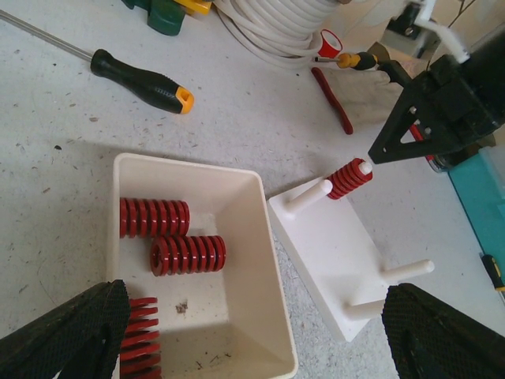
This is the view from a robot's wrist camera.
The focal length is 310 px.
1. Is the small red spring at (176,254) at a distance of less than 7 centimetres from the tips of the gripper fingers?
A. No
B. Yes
A
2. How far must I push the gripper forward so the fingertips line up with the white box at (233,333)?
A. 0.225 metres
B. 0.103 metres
B
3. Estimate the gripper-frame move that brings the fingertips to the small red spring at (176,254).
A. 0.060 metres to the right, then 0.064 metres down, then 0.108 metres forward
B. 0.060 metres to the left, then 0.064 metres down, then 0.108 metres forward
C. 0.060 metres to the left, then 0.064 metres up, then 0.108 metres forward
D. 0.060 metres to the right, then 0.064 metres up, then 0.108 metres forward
B
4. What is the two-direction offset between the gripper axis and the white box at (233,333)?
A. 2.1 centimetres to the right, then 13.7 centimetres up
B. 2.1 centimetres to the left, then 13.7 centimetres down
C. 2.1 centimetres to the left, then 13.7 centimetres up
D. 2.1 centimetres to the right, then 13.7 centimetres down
B
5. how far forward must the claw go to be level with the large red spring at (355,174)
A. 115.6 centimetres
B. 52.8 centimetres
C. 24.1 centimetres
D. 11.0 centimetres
C
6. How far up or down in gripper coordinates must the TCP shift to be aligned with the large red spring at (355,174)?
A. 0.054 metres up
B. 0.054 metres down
B
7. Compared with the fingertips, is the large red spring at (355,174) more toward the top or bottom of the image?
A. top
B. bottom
A
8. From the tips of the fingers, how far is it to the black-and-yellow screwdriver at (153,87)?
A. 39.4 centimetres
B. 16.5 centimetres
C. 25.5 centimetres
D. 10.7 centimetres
C
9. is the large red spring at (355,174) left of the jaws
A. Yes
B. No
B
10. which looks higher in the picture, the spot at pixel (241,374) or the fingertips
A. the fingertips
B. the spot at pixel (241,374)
A
